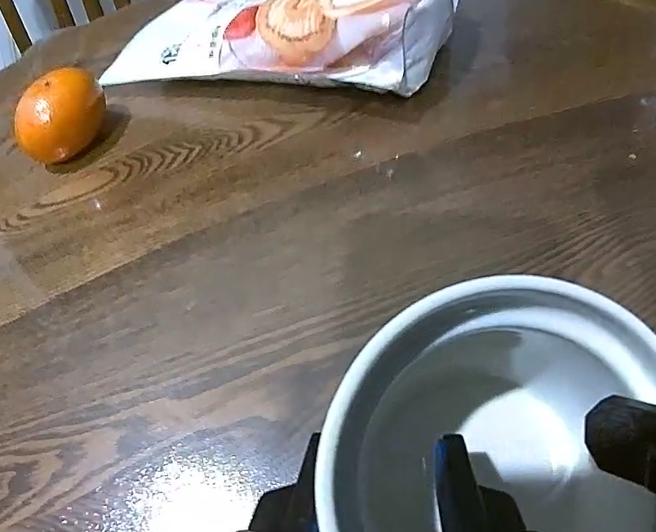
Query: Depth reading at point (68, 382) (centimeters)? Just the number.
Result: 19.9
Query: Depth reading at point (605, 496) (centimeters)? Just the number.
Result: 10.1
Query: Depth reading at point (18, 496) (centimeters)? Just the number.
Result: 17.1
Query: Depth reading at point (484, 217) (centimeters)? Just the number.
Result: 22.1
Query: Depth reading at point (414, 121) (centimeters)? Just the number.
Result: 26.2
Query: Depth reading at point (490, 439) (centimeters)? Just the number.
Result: 12.3
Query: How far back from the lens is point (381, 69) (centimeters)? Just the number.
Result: 24.3
